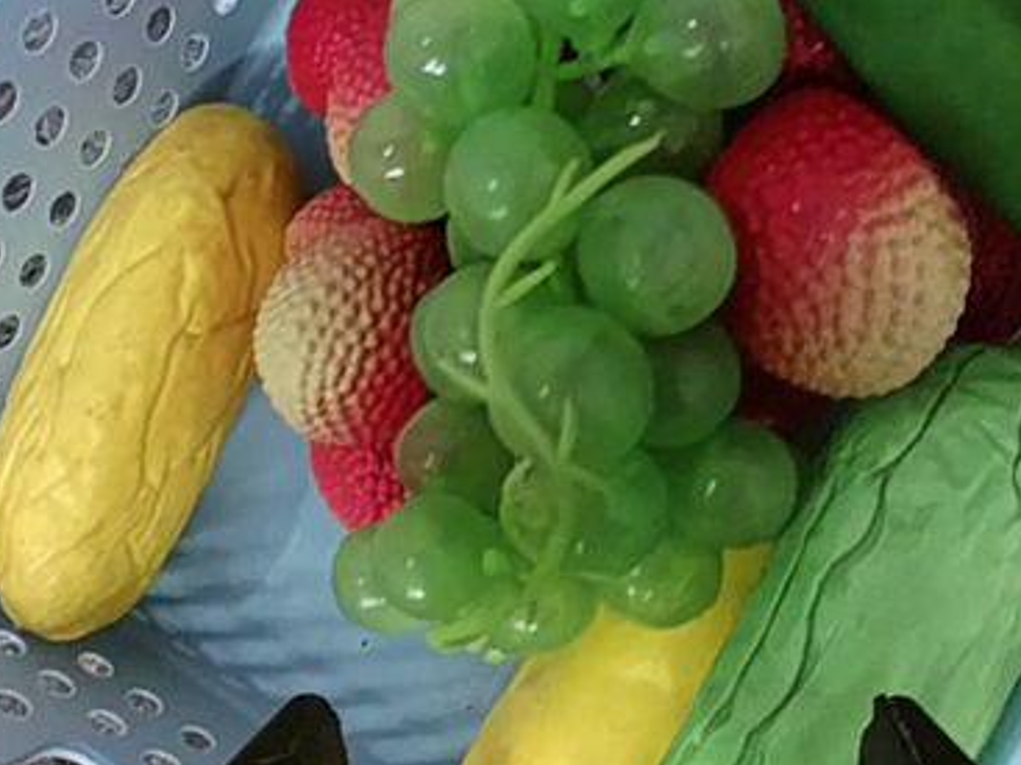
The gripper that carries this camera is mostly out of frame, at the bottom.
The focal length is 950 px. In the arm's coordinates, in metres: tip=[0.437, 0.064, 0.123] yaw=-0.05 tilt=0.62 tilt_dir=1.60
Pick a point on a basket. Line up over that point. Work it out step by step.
Basket: pixel (134, 1)
Going straight down, the gripper lands at: (623, 640)
Error right in the image ~ -0.099 m
Error up in the image ~ 0.118 m
Image right, in the arm's axes = (cos(yaw), sin(yaw)) = (cos(-0.05), sin(-0.05)) = (0.999, -0.050)
Image up, in the arm's axes = (-sin(yaw), cos(yaw)) = (0.050, 0.999)
Move = error right * image right + error up * image up = -0.099 * (0.999, -0.050) + 0.118 * (0.050, 0.999) = (-0.093, 0.123) m
New position = tip + move = (0.437, 0.064) + (-0.093, 0.123) = (0.344, 0.187) m
Distance to move = sqrt((-0.093)**2 + 0.123**2) = 0.154 m
Lined up before moving (within 0.02 m)? 0.154 >= 0.02, so no
